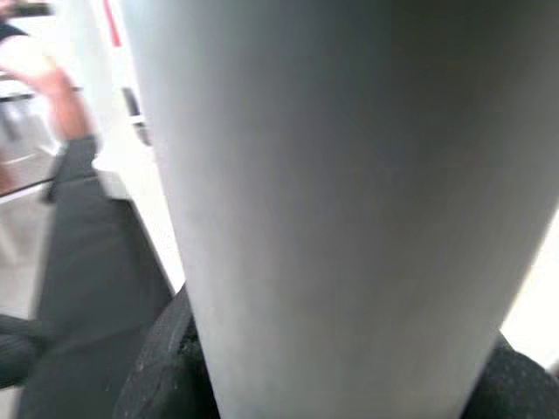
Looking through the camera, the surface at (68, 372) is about 19.9 cm away.
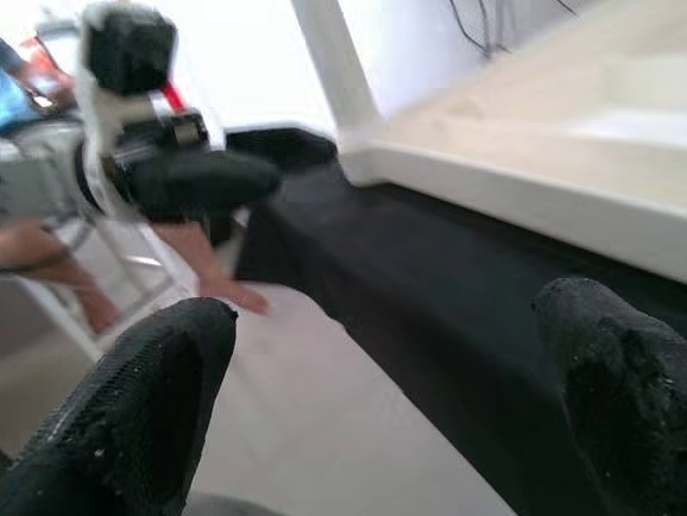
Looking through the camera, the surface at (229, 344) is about 9.9 cm away.
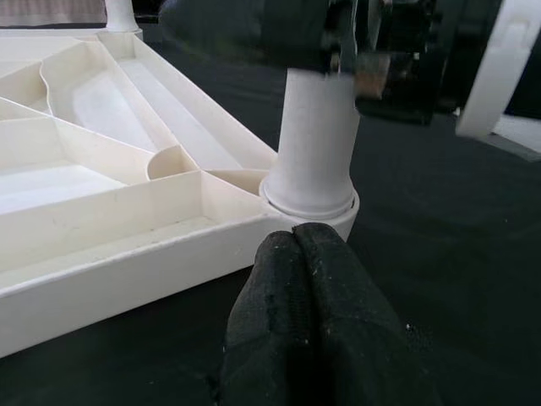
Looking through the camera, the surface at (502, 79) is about 9.3 cm away.
